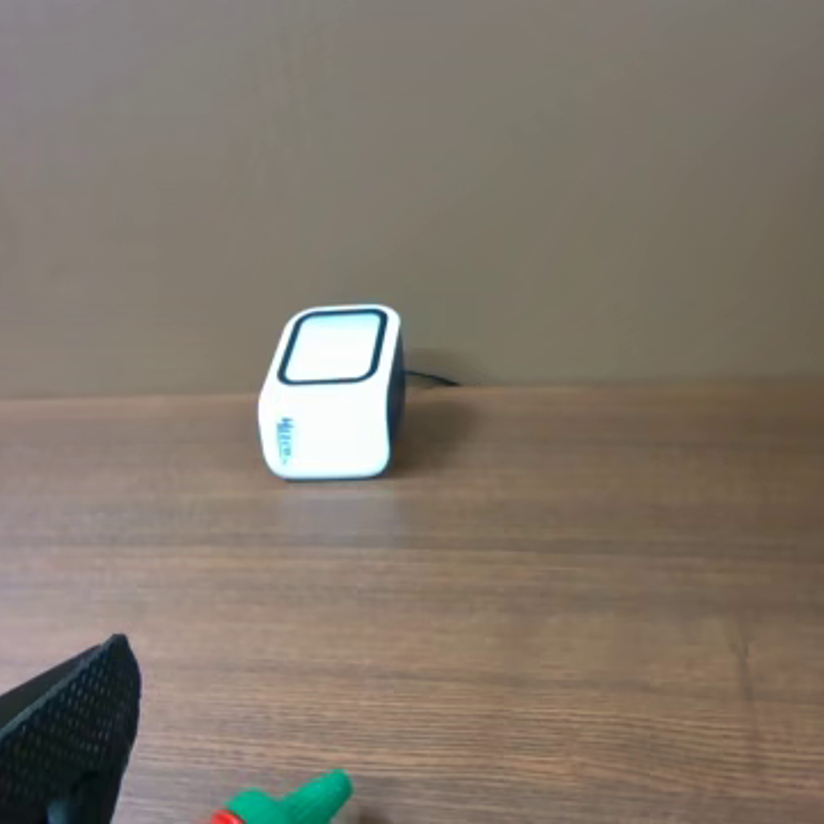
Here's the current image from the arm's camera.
Find the left/right offset of the white barcode scanner located at column 333, row 392 relative to the tips of the gripper. (in centimeters) Digits only. Use signs: + is left.

+11.3

How far to go forward till I'm level with the white barcode scanner located at column 333, row 392? (in centimeters) Digits only.

38.6

